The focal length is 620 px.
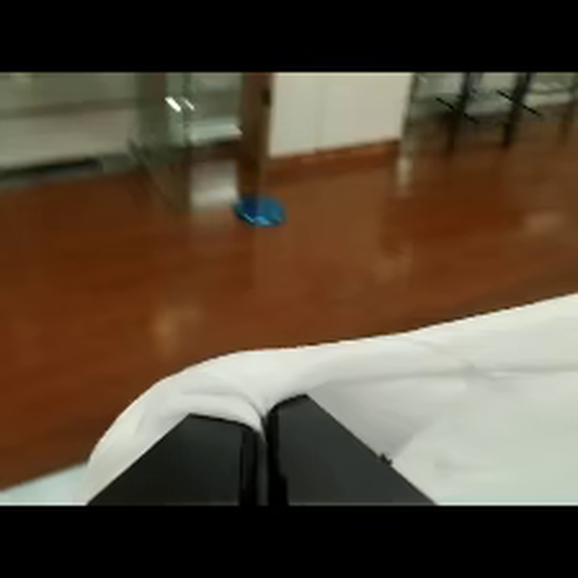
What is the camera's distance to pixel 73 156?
2.072 meters
